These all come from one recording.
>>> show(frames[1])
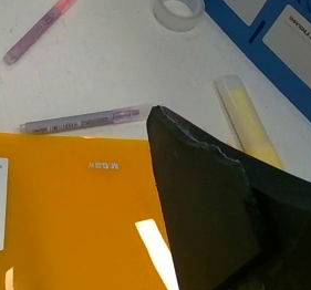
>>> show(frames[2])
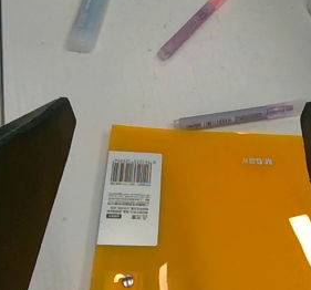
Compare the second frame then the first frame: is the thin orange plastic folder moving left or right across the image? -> left
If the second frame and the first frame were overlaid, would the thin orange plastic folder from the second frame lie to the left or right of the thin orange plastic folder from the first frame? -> right
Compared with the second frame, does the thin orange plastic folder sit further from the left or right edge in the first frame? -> right
